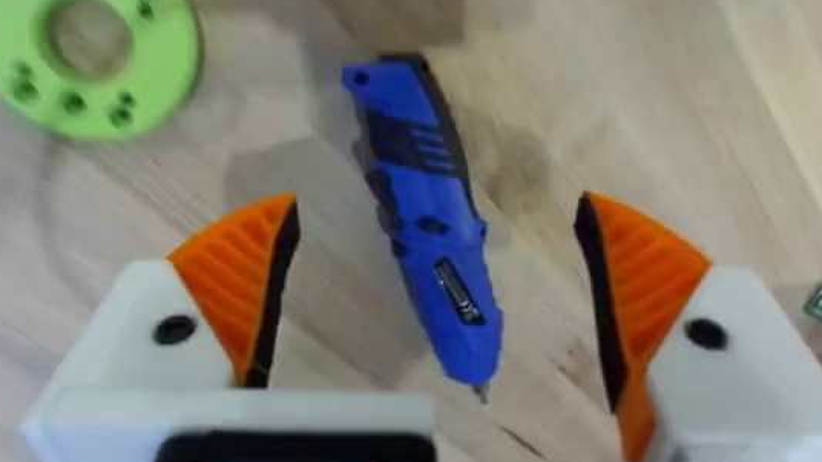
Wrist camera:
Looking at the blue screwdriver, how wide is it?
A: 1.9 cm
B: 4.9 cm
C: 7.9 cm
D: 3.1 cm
B: 4.9 cm
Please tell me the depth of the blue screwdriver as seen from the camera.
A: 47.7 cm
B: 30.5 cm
B: 30.5 cm
